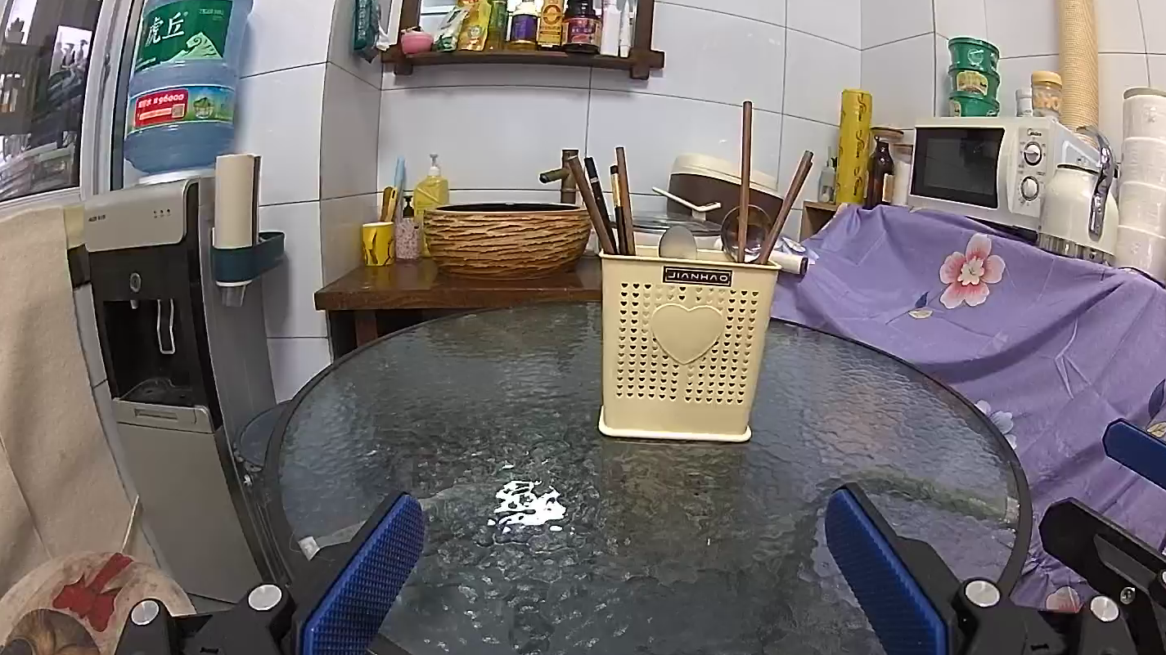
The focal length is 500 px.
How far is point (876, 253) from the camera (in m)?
1.095
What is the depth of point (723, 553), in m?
0.295
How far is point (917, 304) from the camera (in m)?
0.915
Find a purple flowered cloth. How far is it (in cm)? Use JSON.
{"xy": [1001, 318], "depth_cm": 70.7}
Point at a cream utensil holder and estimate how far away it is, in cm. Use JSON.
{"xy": [683, 325], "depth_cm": 39.7}
